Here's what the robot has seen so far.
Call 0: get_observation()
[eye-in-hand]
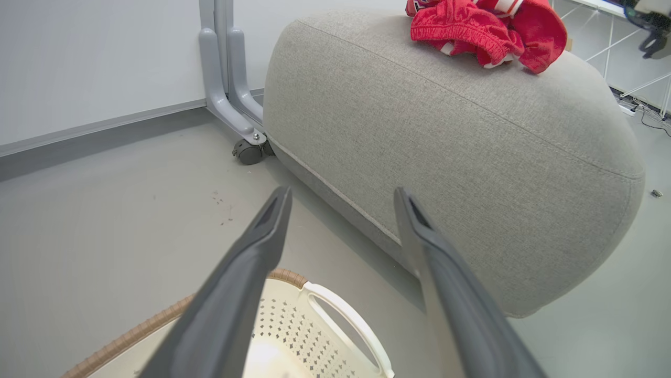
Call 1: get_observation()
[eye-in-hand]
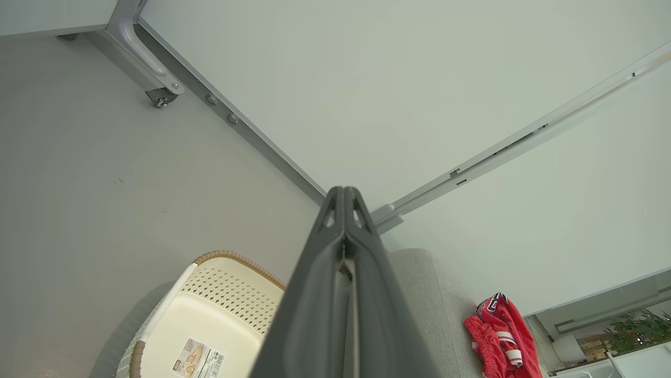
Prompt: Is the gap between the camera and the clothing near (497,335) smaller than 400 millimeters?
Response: no

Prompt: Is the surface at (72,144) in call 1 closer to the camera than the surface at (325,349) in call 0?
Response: no

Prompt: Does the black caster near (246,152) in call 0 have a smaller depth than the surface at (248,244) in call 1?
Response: yes

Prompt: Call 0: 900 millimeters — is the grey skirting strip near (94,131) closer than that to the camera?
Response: yes

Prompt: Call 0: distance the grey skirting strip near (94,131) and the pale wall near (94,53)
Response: 151 millimeters

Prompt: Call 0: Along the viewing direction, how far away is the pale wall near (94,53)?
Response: 419 millimeters

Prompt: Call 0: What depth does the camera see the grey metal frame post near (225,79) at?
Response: 624 millimeters

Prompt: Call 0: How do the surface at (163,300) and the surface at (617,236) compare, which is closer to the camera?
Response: the surface at (617,236)

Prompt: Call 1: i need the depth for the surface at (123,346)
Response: 382 millimeters

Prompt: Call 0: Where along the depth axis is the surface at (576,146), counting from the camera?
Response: 245 millimeters

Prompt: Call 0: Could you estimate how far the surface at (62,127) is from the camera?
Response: 442 millimeters

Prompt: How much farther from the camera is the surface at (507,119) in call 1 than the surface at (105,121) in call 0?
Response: 245 millimeters

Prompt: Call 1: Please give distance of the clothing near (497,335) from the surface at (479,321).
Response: 43 millimeters

